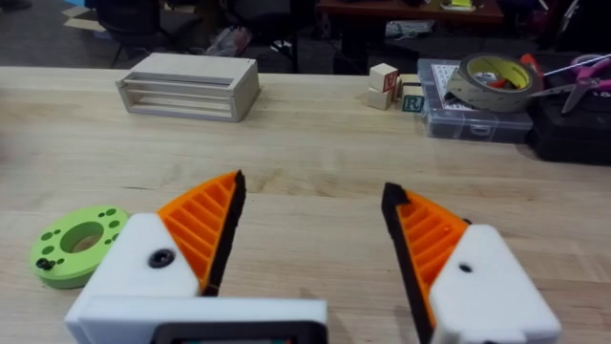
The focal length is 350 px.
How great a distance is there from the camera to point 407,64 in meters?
2.729

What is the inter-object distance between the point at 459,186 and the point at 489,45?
3.022 metres

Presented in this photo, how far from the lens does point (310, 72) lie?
8.796 feet

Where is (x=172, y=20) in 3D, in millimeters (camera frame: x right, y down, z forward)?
(-850, -901, 2154)

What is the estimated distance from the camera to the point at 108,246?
1.066ft

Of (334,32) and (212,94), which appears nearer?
(212,94)

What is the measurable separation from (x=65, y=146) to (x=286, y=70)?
2.351 meters

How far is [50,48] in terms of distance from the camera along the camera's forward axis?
3.175 metres

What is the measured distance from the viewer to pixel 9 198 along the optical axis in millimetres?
402

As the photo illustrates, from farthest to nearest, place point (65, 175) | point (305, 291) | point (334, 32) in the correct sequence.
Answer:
point (334, 32), point (65, 175), point (305, 291)

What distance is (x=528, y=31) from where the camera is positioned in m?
3.114

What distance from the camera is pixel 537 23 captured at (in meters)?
3.010

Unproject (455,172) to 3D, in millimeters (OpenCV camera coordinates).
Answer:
(179, 7, 429)

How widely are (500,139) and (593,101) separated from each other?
0.108 m

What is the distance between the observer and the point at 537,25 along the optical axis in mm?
3020

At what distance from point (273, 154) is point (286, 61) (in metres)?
2.505

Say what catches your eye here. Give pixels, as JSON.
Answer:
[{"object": "bright green ring disc", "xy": [77, 243]}]

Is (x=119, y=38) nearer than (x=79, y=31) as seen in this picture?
Yes
